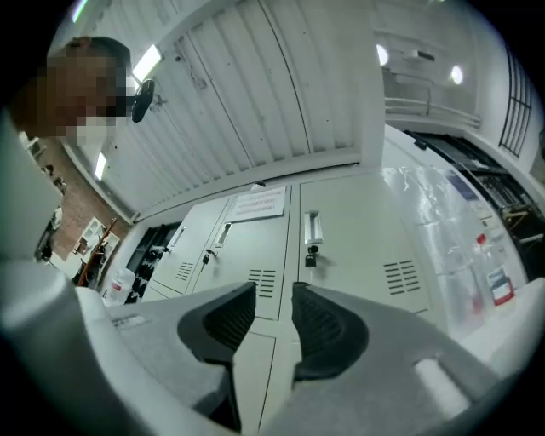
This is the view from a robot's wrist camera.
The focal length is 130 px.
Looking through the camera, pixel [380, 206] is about 292 millimeters away.
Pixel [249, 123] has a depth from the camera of 1210 millimeters.
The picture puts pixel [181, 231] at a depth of 547 millimeters.
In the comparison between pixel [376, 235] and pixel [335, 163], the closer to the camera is pixel [376, 235].
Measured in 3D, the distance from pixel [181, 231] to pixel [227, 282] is 426 millimeters.
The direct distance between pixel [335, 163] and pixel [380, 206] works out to 1154 millimeters.
